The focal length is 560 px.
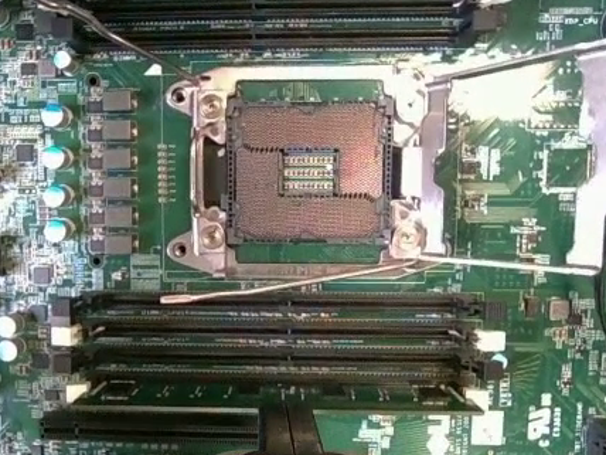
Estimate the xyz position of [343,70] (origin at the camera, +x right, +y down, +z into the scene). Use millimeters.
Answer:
(14, -56, 205)

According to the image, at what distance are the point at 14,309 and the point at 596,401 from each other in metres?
0.22

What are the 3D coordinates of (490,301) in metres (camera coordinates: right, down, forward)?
(0.063, 0.025, 0.196)

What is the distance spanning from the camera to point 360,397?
196 millimetres

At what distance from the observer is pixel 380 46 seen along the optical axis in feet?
0.67

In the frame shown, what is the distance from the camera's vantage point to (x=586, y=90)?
15.7cm

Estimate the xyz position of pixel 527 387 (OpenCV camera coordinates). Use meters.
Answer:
(0.083, 0.060, 0.212)

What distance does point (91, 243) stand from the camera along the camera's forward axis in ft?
0.66

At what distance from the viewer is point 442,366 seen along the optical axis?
0.21m

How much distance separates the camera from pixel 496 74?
0.21 metres

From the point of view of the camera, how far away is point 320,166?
8.06 inches

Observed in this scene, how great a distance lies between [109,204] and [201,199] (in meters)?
0.03

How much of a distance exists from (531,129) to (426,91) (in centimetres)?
4.1

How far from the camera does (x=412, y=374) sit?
0.678 feet

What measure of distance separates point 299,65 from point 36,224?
114 millimetres

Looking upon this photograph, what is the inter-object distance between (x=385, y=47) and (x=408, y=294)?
3.48 inches

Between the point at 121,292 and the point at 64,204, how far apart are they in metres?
0.04

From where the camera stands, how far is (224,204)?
20.2cm
